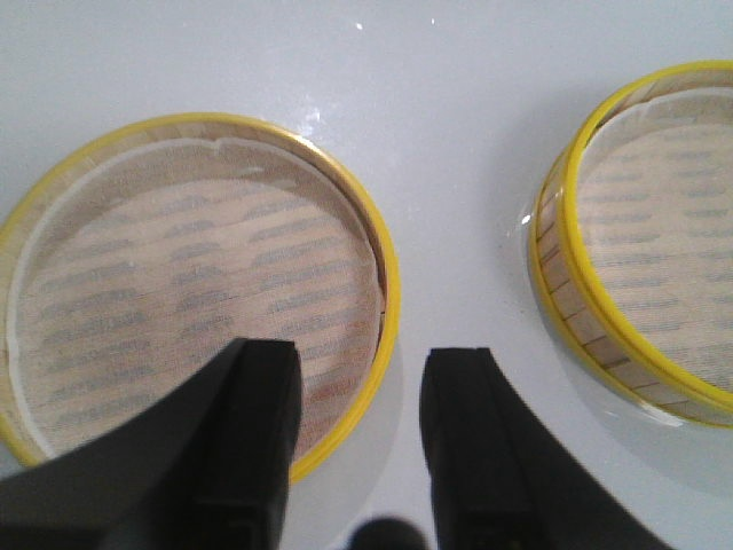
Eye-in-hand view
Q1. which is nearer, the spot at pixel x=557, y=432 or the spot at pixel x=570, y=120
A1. spot at pixel x=557, y=432

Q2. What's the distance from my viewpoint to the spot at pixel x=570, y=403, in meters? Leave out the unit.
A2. 0.344

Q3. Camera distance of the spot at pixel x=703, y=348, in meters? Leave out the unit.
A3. 0.328

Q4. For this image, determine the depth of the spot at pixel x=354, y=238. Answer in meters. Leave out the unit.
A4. 0.341

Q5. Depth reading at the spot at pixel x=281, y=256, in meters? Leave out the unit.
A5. 0.351

